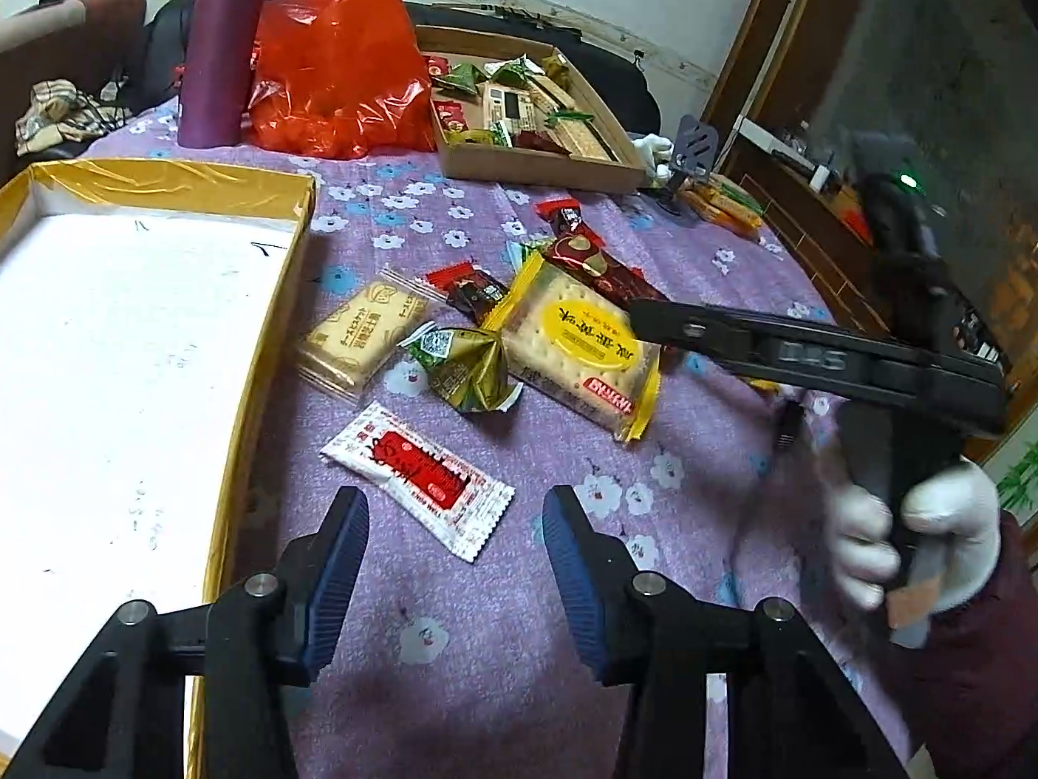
Query: how far between the red plastic bag seen at (x=337, y=64) and the purple bottle seen at (x=226, y=42)
A: 26 cm
B: 17 cm
C: 10 cm
D: 41 cm
Result: C
Query: Which sits further from the lens, the white-and-red sachet or the cardboard tray?
A: the white-and-red sachet
B: the cardboard tray
Result: B
Query: how wide would u say the green-gold pyramid pack seen at (x=470, y=367) is
A: 2 cm
B: 4 cm
Result: B
Query: how far apart the yellow cracker pack seen at (x=581, y=345) and the beige biscuit pack seen at (x=359, y=335)
A: 6 cm
B: 3 cm
C: 11 cm
Result: C
Query: How far is the red plastic bag from me, looking through this camera?
A: 55 cm
B: 32 cm
Result: B
Query: Range to the yellow cracker pack seen at (x=581, y=345)?
A: 23 cm
B: 12 cm
C: 45 cm
Result: A
